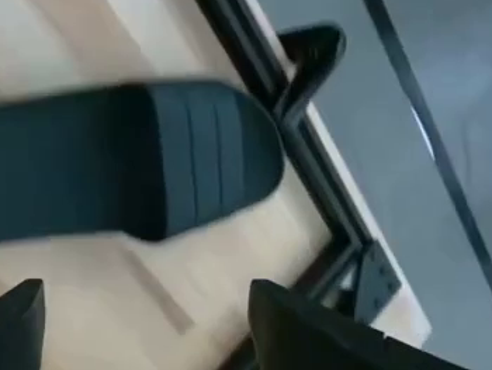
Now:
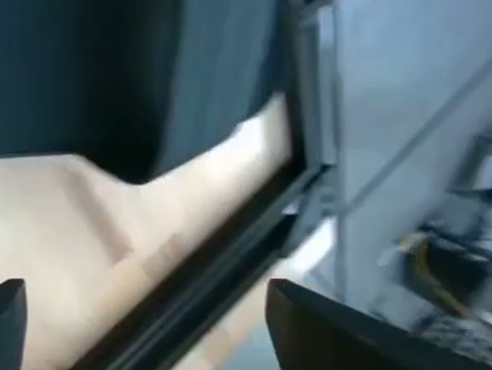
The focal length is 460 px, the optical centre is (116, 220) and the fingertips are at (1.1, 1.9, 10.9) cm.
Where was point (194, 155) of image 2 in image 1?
[201, 221]
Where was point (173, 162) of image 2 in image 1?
[182, 226]
